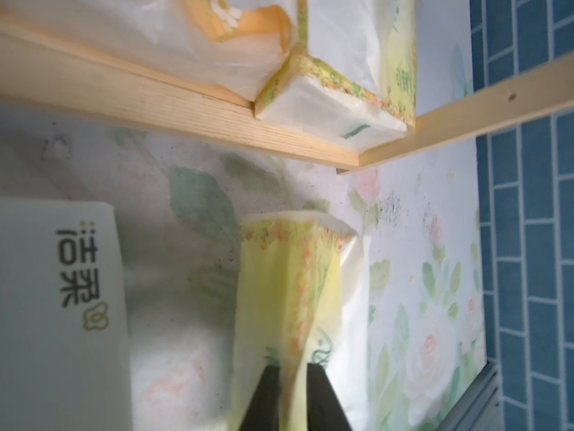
claw alignment to the peach-printed pack at (179, 45) ... left by 4 centimeters, up by 10 centimeters
the peach-printed pack at (179, 45) depth ... 8 centimeters
